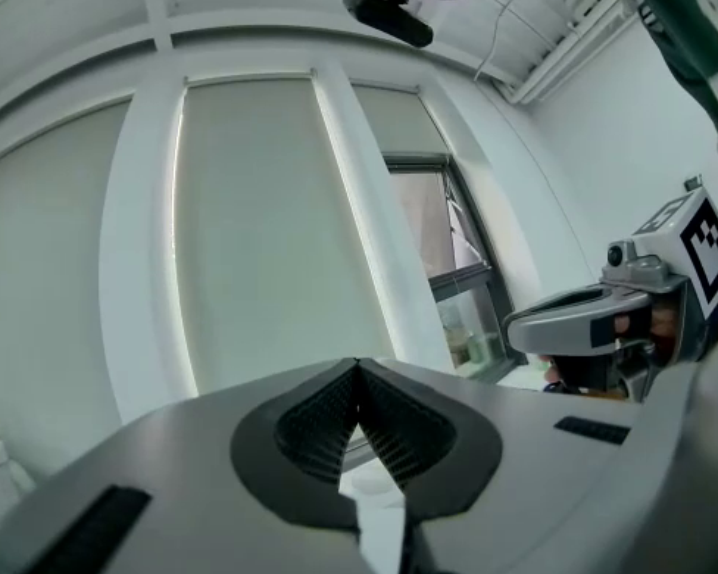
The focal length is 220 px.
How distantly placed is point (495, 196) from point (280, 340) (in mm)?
1353

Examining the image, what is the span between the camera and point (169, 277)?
63.6 cm

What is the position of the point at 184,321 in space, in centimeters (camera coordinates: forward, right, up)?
(67.4, -61.4, -14.1)

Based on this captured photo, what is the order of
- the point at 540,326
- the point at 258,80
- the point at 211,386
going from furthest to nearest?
the point at 258,80 > the point at 211,386 > the point at 540,326

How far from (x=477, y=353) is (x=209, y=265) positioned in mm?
1615

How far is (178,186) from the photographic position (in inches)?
27.73

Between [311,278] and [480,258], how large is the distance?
41.90 inches

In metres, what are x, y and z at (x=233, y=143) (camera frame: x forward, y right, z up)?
(0.796, -0.579, 0.639)

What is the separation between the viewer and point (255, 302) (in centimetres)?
76.4

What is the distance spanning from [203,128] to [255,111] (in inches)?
10.86

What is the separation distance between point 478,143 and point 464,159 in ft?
0.491

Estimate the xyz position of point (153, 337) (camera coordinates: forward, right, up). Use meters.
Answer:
(0.501, -0.580, -0.166)

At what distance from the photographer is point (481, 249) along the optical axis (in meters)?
1.284

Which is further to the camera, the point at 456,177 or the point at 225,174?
the point at 456,177

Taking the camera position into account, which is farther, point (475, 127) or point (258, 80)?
point (475, 127)

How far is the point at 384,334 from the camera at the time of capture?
90.0 centimetres

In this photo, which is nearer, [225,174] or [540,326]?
[540,326]

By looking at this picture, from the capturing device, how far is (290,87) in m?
0.927

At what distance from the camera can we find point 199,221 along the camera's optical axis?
0.724 metres

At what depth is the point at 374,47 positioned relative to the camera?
986 mm

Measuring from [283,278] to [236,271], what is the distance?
178 mm

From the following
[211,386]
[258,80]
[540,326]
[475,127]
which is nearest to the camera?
[540,326]

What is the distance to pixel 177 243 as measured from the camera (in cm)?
68.9
